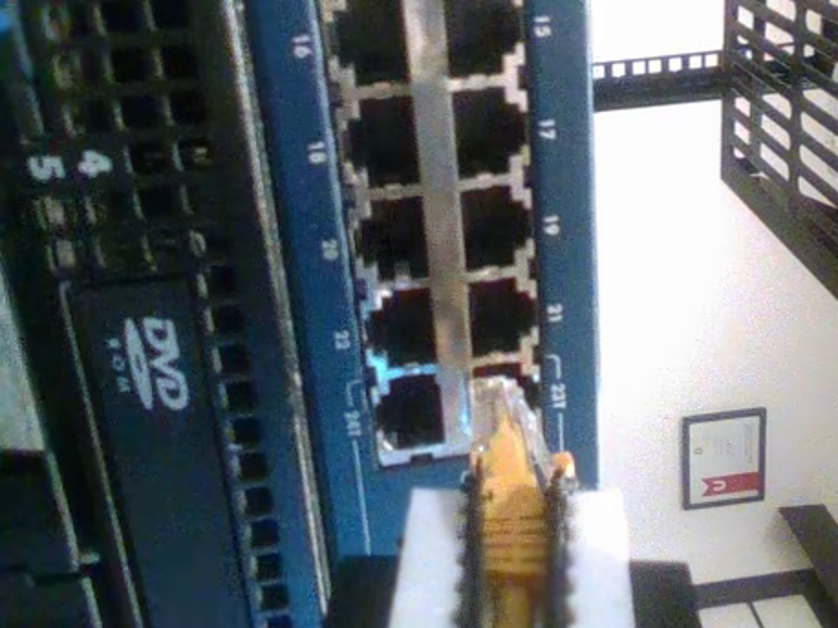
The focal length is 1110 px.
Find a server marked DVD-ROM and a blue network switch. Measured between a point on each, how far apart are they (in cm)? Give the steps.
Server marked DVD-ROM: pixel (167, 390), depth ≈ 14.5 cm
Blue network switch: pixel (558, 114), depth ≈ 15.0 cm
Difference in the image plane ≈ 6.3 cm
Depth difference = 15.0 − 14.5 = 0.5 cm
Distance = √(difference in the image plane² + depth difference²) = √(6.3² + 0.5²) = 6.3 cm
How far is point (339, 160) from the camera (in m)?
0.15
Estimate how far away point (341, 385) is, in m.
0.16
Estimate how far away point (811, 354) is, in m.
3.94
